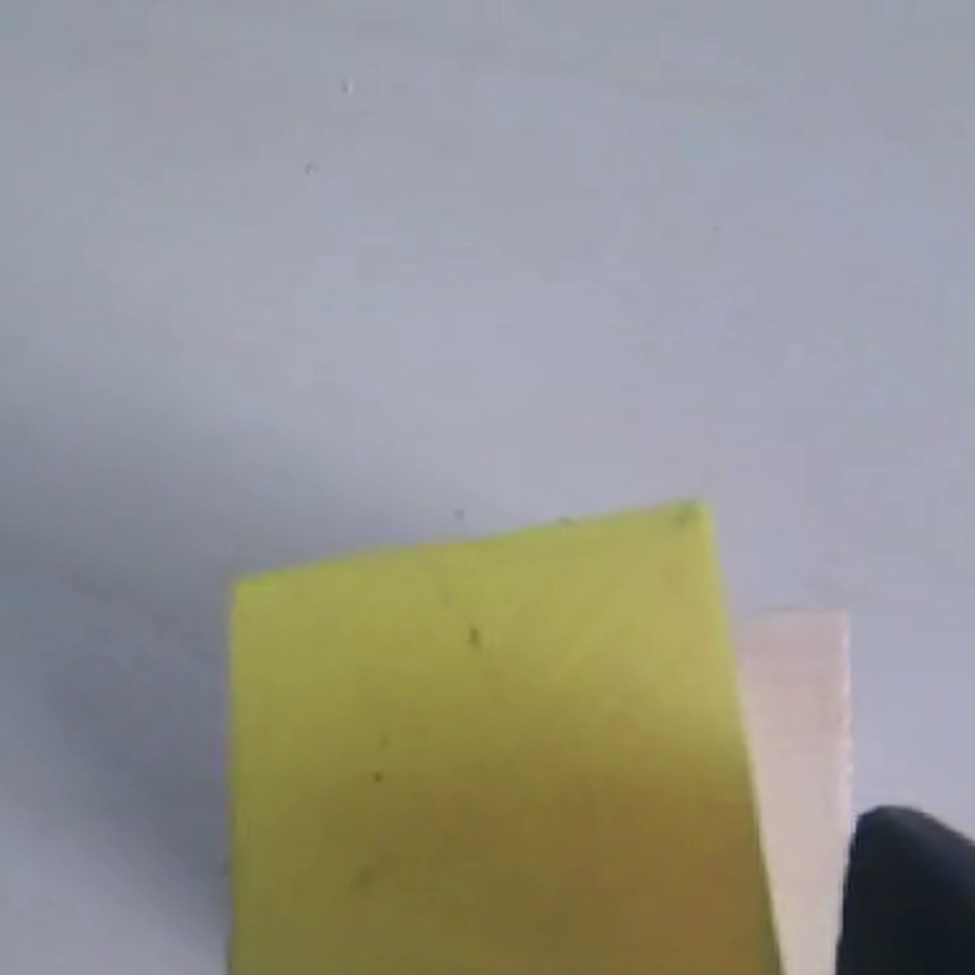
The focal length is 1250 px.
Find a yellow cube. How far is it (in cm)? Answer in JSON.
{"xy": [501, 874], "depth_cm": 14.1}
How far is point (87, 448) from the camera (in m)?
0.357
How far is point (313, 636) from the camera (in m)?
0.161
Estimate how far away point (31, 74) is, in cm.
42.1
